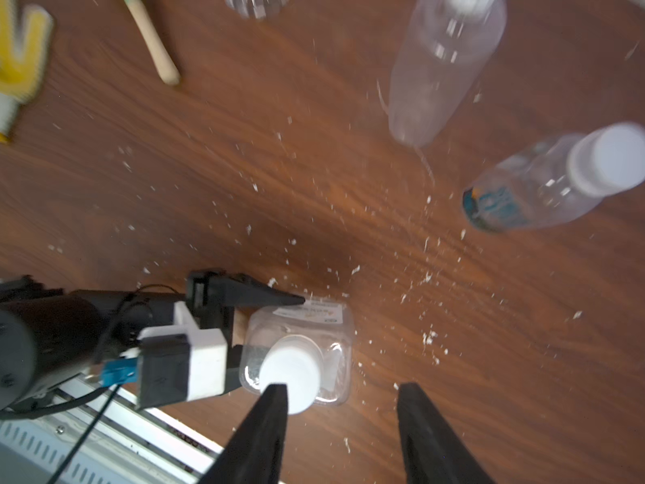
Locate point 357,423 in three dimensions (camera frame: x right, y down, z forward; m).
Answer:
(0.043, 0.205, 0.326)

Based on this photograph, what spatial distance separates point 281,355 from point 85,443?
352 mm

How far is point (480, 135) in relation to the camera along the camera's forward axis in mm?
336

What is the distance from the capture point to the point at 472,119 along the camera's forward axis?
0.337 metres

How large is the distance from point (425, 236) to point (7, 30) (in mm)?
558

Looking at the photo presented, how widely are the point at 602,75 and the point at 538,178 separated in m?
0.298

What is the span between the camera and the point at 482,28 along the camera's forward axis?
19.5 centimetres

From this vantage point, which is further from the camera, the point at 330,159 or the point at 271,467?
the point at 330,159

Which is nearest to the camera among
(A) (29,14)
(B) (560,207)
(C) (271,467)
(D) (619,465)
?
(C) (271,467)

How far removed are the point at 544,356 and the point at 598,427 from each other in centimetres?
10.5

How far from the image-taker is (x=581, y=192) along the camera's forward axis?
0.584 ft

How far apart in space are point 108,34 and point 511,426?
2.195 ft

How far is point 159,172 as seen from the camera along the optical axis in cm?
33.9

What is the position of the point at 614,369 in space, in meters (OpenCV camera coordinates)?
(0.362, 0.148, 0.323)

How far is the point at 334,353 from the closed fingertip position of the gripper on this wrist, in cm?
10.4

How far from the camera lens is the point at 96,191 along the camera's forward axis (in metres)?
0.339

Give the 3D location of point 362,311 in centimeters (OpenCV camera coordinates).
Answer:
(5.0, 7.9, 33.0)

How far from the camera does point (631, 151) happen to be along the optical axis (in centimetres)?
16.6

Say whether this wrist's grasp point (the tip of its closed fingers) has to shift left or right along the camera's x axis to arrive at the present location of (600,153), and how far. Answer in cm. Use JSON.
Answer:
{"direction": "right", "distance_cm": 17.4}

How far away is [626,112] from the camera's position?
0.335 m

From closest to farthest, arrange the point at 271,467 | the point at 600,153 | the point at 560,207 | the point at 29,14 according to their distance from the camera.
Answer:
the point at 271,467 → the point at 600,153 → the point at 560,207 → the point at 29,14

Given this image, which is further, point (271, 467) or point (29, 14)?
point (29, 14)

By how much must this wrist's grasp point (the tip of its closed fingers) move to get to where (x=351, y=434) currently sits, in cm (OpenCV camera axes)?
(3.2, 16.6, 23.1)

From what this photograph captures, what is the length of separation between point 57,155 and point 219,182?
199 millimetres

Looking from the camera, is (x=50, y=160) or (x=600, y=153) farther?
(x=50, y=160)

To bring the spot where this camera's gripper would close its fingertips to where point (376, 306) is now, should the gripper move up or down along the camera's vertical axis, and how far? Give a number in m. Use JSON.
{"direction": "down", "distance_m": 0.022}

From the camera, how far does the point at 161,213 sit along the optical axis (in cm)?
33.8
